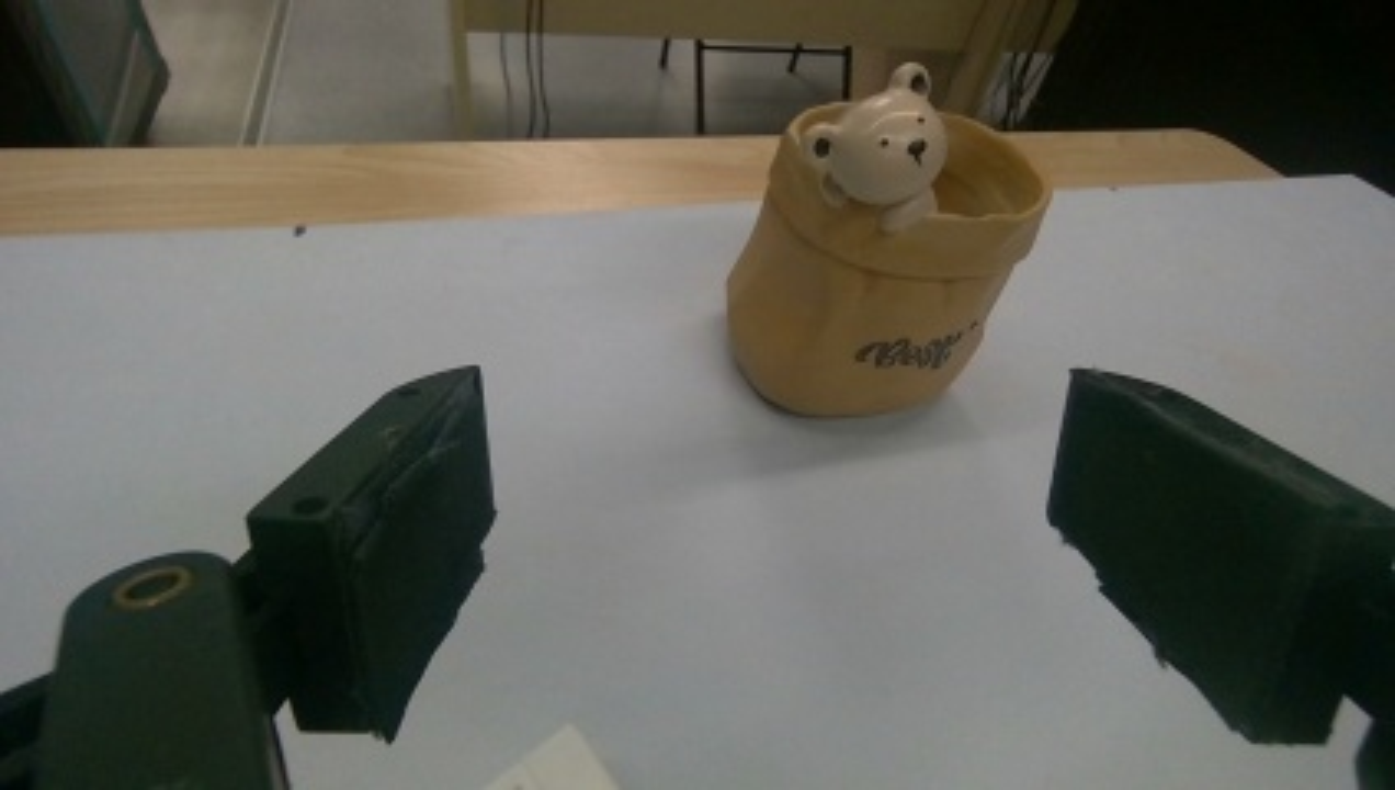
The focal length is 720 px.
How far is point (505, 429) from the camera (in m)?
0.214
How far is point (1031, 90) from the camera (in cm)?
158.9
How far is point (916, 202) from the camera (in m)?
0.176
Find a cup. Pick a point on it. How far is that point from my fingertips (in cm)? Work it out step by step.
Where the fingertips would meet: at (760, 407), depth ≈ 11.2 cm
Cup: at (883, 274), depth ≈ 19.1 cm
Forward = object depth − fingertip depth = 19.1 − 11.2 = 7.9 cm
Right of the fingertips ≈ 4.0 cm
Down from the fingertips ≈ -3.4 cm
Straight-line distance = √(forward² + right² + down²) = √(7.9² + 4.0² + (-3.4)²) = 9.5 cm
